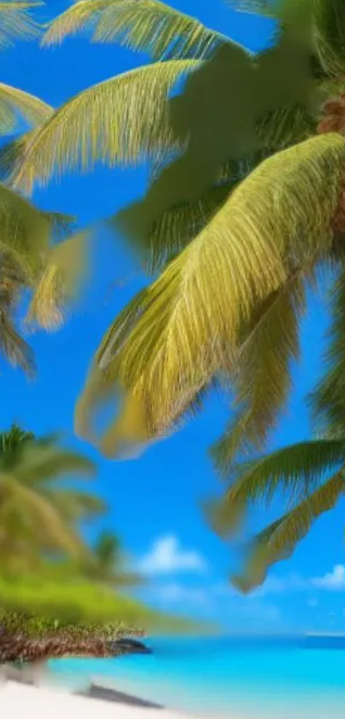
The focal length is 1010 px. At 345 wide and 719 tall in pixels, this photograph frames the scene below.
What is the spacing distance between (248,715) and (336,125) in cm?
2090

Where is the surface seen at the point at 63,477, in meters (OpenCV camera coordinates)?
(-1.82, 1.96, 16.94)

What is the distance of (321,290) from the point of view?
808 centimetres

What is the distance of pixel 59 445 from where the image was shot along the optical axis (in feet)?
56.7

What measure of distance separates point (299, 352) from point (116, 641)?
1591 centimetres

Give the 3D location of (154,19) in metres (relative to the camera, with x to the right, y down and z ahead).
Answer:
(-0.13, -2.40, 7.06)

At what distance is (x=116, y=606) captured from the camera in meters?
20.3

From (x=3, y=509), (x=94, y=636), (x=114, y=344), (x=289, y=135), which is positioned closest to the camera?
(x=114, y=344)

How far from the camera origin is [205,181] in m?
7.30

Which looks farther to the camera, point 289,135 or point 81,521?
point 81,521

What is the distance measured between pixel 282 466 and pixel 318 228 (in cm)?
261

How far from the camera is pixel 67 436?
1752 cm

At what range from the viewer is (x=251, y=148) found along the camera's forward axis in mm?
7415

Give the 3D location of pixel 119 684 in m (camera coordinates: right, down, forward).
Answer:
(-1.25, 7.72, 24.28)

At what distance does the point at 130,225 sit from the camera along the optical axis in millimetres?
7166

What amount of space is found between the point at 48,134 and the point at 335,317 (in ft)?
9.55

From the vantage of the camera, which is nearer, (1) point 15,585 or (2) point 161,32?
(2) point 161,32

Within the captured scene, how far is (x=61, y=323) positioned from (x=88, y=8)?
2.11 meters

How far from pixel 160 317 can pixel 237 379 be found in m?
2.45

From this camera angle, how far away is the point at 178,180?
7.29m

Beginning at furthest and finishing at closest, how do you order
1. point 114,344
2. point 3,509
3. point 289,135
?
point 3,509
point 289,135
point 114,344

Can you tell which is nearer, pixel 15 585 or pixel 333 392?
pixel 333 392

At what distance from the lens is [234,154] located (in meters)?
7.40
